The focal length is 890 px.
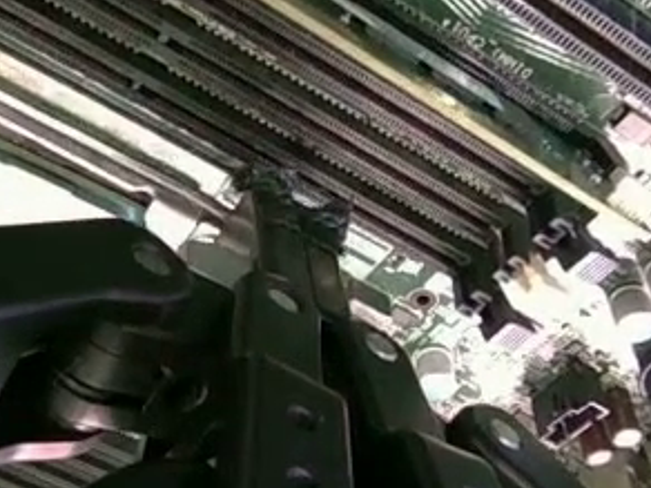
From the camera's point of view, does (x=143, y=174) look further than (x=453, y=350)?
No

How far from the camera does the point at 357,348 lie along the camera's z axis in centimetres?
12.0

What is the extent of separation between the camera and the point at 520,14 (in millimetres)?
138

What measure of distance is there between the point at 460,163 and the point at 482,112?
1.1cm

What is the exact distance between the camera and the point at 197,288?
0.389ft

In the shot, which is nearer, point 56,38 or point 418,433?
point 418,433

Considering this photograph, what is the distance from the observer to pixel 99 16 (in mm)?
143

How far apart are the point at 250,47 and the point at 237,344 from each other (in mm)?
64

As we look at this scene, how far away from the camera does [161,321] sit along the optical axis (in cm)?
10.8

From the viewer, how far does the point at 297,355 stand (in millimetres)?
107

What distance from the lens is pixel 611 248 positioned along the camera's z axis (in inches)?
6.21

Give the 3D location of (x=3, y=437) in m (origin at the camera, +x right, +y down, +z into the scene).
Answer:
(-0.037, 0.023, 0.098)

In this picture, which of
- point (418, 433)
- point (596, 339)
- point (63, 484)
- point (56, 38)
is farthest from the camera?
point (63, 484)

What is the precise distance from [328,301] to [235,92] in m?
0.04

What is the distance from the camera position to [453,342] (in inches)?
7.59

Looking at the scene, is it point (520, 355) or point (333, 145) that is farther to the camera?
point (520, 355)

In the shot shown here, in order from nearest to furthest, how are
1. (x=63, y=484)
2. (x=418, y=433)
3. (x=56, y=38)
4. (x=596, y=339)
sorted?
(x=418, y=433), (x=56, y=38), (x=596, y=339), (x=63, y=484)

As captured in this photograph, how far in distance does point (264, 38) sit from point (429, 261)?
5.5 cm

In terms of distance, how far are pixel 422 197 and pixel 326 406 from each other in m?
0.08

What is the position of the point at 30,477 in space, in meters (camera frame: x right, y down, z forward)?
(-0.077, 0.061, 0.220)

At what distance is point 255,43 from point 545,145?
0.163 feet

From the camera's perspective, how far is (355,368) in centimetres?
11.6

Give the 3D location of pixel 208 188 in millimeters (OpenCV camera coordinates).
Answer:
(-22, -10, 165)
